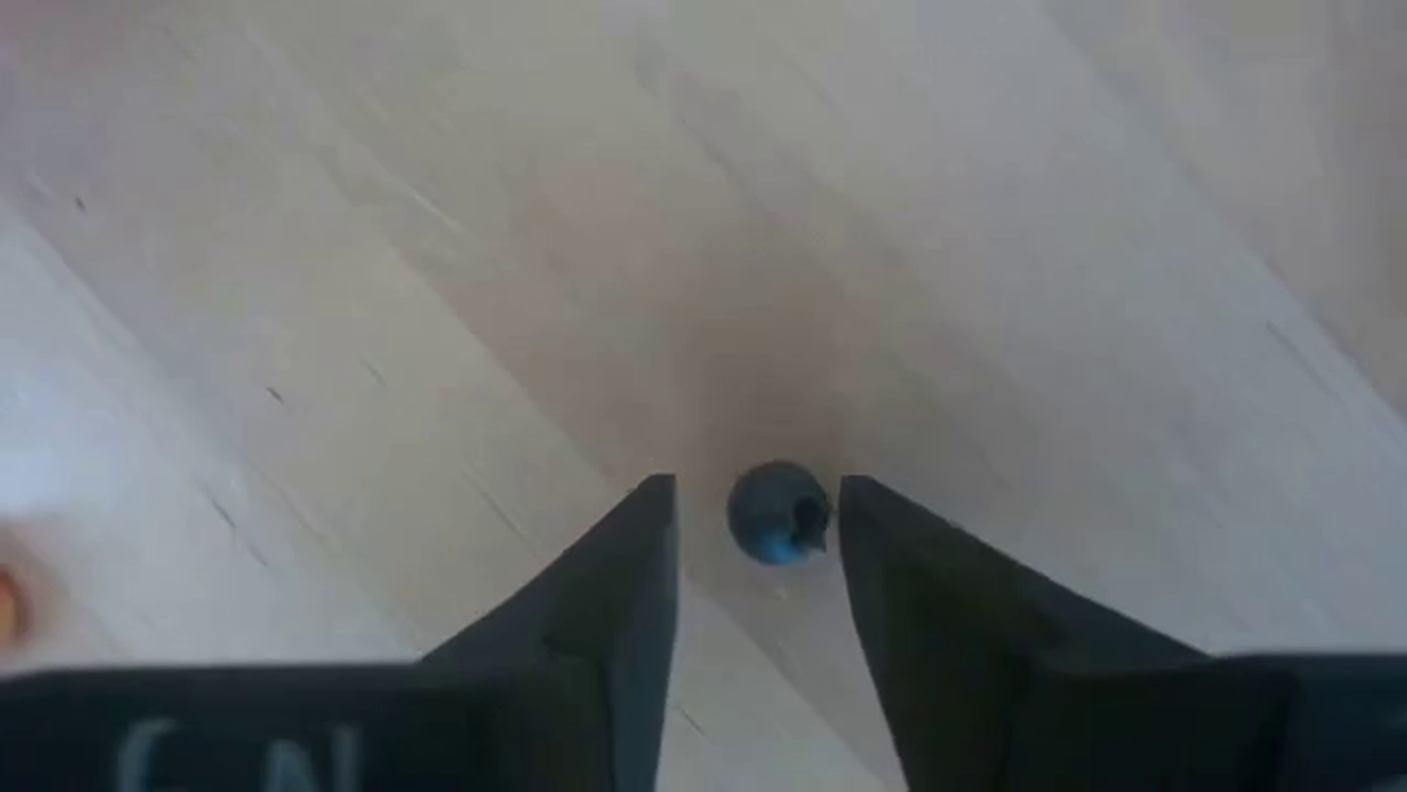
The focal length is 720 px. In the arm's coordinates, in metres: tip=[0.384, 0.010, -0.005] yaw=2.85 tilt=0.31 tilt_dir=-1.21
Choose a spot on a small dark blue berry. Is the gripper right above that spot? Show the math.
Small dark blue berry: pixel (774, 511)
Going straight down, the gripper lands at: (769, 514)
Offset right in the image ≈ 0.001 m
Offset up in the image ≈ 0.001 m
Image right, in the arm's axes = (cos(yaw), sin(yaw)) = (cos(2.85), sin(2.85)) = (-0.958, 0.287)
Image up, in the arm's axes = (-sin(yaw), cos(yaw)) = (-0.287, -0.958)
Move = offset right × image right + offset up × image up = 0.001 × (-0.958, 0.287) + 0.001 × (-0.287, -0.958) = (-0.001, -0.001) m
Target = tip + move = (0.384, 0.010) + (-0.001, -0.001) = (0.383, 0.009) m
Length of the move = √((-0.001)² + (-0.001)²) = 0.001 m
Lined up (within 0.02 m)? 0.001 < 0.02, so yes
